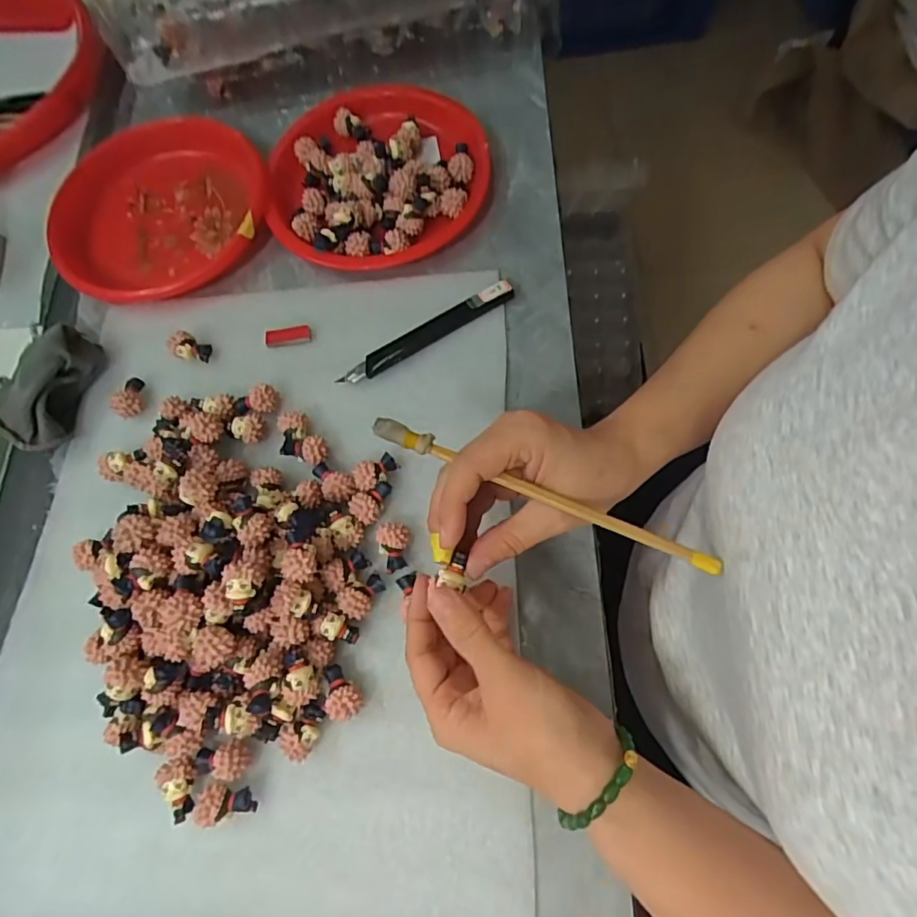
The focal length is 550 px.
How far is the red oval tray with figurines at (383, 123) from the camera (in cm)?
43.4
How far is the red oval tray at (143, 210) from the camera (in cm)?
44.7
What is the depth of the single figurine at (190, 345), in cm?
40.3
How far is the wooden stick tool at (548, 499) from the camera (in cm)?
27.3
